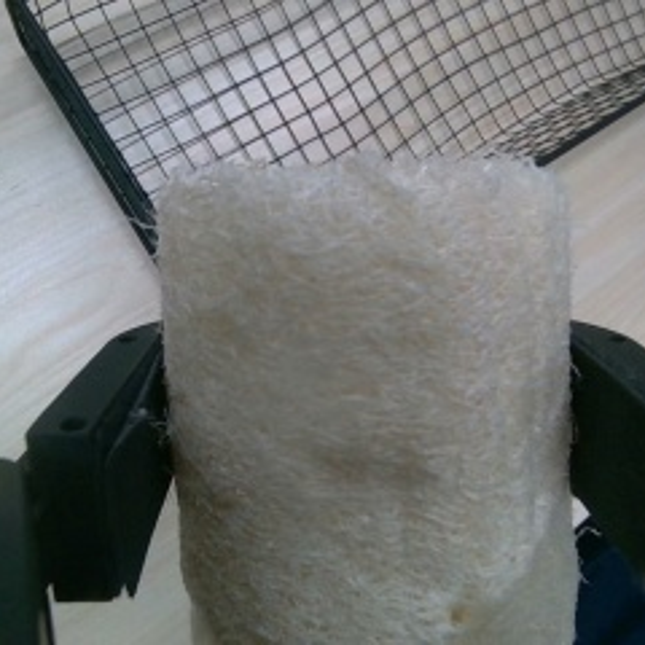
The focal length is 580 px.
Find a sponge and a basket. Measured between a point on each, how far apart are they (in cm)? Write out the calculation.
Sponge: pixel (366, 272), depth ≈ 6.8 cm
Basket: pixel (192, 81), depth ≈ 26.0 cm
Gap across the image ≈ 11.7 cm
Depth gap = 26.0 - 6.8 = 19.2 cm
Distance = √(gap across the image² + depth gap²) = √(11.7² + 19.2²) = 22.5 cm
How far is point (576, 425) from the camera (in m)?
0.09
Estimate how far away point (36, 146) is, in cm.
24.1
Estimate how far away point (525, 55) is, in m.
0.32
